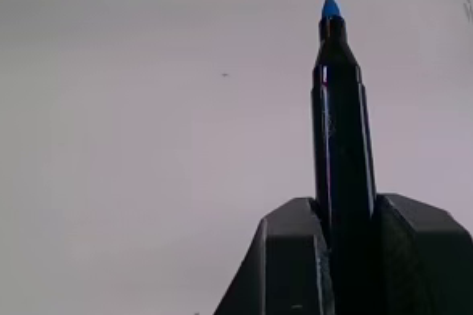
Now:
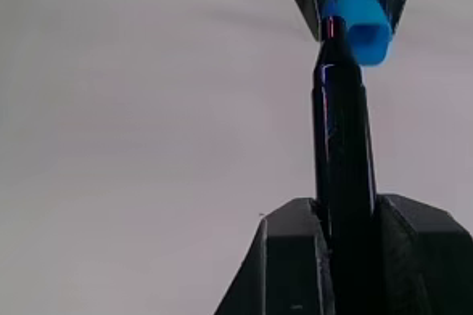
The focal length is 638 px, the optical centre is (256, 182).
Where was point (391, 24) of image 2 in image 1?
moved
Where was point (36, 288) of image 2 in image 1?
[32, 157]
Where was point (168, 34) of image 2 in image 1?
out of view
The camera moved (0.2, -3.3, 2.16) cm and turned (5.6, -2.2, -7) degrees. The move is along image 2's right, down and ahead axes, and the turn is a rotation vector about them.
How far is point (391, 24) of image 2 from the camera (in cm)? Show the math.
In image 1: it moved, so can't triangulate
Estimated depth ≈ 12.6 cm
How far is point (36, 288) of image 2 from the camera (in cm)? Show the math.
In image 1: (32, 157)
Lens distortion: small
Corrected for the turn = (32, 157) rotated by (-5.6, 2.2, 7) degrees = (60, 194)
Shift in y = 194 − 288 = -94 px
Pixels from centre = 194 − 182 = 12 px
Depth = (focal length × move down − pixels from centre × move ahead) ÷ shift = (638 × (-3.3) − 12 × 2.16) ÷ (-94) = (-2105.4 − 25.92) ÷ (-94) = -2131.32 ÷ (-94) = 22.7 cm
